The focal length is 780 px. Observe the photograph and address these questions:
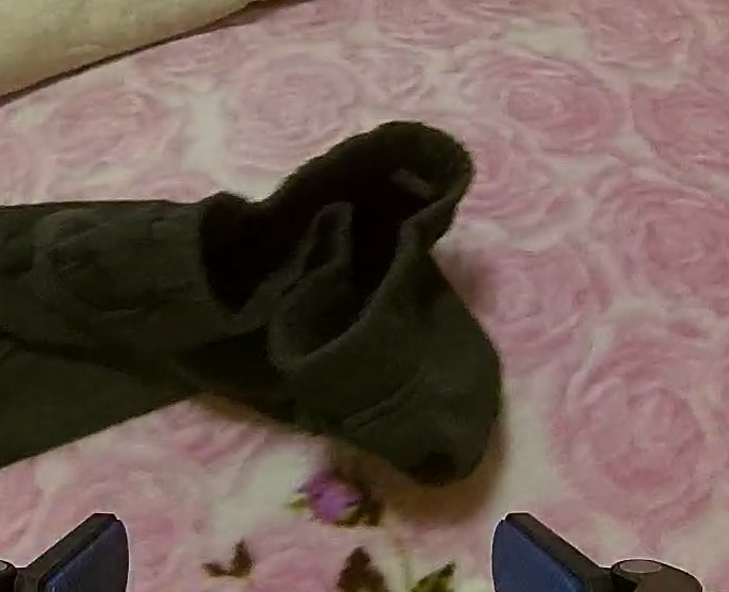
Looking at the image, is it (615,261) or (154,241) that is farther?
(615,261)

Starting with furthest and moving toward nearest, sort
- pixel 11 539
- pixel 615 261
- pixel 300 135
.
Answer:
pixel 300 135
pixel 615 261
pixel 11 539

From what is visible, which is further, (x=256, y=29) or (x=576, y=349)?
(x=256, y=29)

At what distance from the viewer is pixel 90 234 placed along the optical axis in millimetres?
416

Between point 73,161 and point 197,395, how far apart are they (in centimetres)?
27.7

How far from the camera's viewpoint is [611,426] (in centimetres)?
47.0

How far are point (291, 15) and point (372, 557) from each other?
0.519 meters

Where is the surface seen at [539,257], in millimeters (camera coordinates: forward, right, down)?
(549, 123, -28)

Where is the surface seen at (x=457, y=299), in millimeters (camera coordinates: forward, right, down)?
(472, 56, 2)

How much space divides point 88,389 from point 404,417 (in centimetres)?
25.1

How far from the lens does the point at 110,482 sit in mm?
486

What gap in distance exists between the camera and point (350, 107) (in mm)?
656

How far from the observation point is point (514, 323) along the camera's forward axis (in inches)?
20.50

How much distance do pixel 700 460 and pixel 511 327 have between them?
0.152 m

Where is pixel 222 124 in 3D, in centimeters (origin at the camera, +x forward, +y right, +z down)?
(66.1, -12.0, -14.8)

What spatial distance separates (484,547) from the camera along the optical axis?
1.434 feet

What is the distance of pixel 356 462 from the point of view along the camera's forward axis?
47.7cm

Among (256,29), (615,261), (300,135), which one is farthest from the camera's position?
(256,29)

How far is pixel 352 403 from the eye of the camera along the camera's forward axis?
0.376 metres

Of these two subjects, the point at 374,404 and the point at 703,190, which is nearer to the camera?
the point at 374,404

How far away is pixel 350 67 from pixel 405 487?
0.386 m

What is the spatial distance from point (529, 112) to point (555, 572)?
22.57 inches

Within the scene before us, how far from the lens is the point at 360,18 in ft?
2.371
